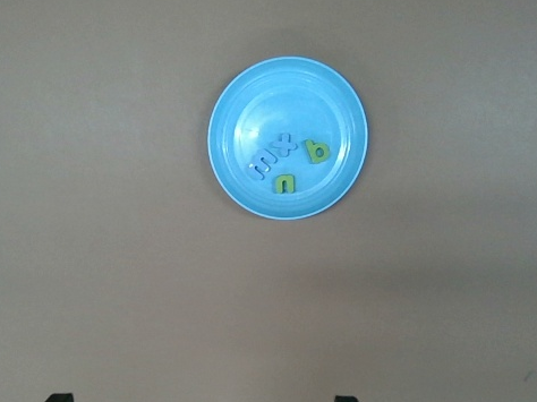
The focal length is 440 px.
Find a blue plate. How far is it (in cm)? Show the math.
Location: (289, 130)
Endpoints: (230, 195), (345, 80)
Size in the image = √((345 - 230)² + (195 - 80)²) = 163 px
Actual size ≈ 19.8 cm
Depth = focal length × actual size / size in the image = 440 × 19.8 / 163 = 53.4 cm
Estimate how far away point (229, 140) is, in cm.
56.9
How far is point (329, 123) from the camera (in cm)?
55.8
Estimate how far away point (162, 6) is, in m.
0.552
